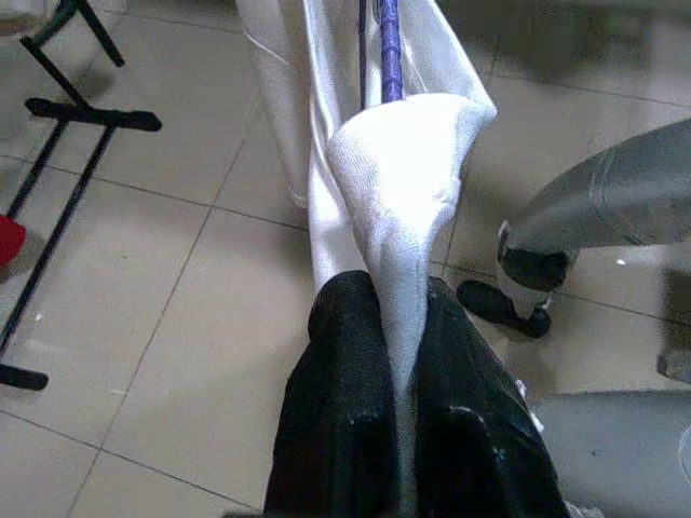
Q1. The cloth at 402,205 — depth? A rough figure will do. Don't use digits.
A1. seven centimetres

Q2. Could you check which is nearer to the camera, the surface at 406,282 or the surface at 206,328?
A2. the surface at 406,282

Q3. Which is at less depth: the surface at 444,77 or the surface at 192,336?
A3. the surface at 444,77

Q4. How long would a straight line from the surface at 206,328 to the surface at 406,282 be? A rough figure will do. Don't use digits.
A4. ninety-one centimetres

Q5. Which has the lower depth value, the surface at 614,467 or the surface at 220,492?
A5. the surface at 614,467

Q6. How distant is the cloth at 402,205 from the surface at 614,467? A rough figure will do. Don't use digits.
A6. thirty centimetres

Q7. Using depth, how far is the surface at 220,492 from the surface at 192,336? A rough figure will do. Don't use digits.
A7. thirty-one centimetres

